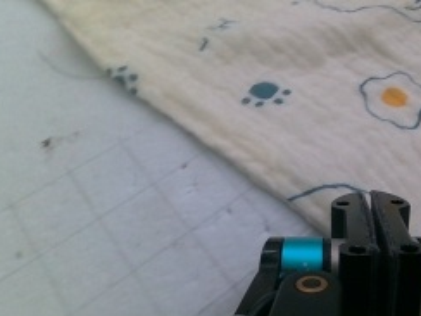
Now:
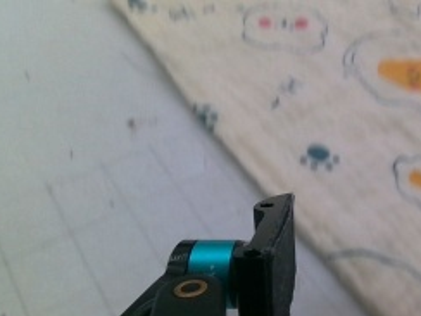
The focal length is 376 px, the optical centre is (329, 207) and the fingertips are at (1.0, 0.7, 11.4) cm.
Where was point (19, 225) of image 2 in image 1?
out of view
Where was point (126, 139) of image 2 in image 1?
[41, 163]
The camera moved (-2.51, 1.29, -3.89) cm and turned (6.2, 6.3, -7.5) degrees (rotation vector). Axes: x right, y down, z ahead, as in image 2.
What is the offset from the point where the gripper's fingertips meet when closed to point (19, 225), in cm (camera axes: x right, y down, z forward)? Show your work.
In image 1: out of view, so can't triangulate
Depth by eye ~ 13.1 cm
Right of the camera = (x - centre x) * depth / focal length = (19 - 329) * 13.1 / 376 = -10.8 cm
Down from the camera = (y - centre y) * depth / focal length = (225 - 207) * 13.1 / 376 = 0.6 cm
Offset = (right, down, depth) - fingertips = (-10.8, 0.6, 13.1) - (1.0, 0.7, 11.4) = (-11.8, -0.1, 1.7) cm
Between the fingers? no
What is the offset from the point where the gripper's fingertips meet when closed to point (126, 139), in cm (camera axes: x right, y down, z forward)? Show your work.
In image 1: (41, 163)
Lens distortion: small
Without the rotation = (41, 163) rotated by (-6.2, -6.3, 7.5) degrees = (-20, 158)
Disparity in x = -20 - 126 = -146 px
Pixels from centre = -20 - 329 = -349 px
Depth = (focal length * move right - pixels from centre * move ahead) / disparity = (376 * (-2.51) - (-349) * (-3.89)) / (-146) = (-943.76 - 1357.61) / (-146) = -2301.37 / (-146) = 15.8 cm
Right of the camera = (x - centre x) * depth / focal length = (126 - 329) * 15.8 / 376 = -8.5 cm
Down from the camera = (y - centre y) * depth / focal length = (139 - 207) * 15.8 / 376 = -2.9 cm
Offset = (right, down, depth) - fingertips = (-8.5, -2.9, 15.8) - (1.0, 0.7, 11.4) = (-9.5, -3.6, 4.4) cm
Between the fingers? no
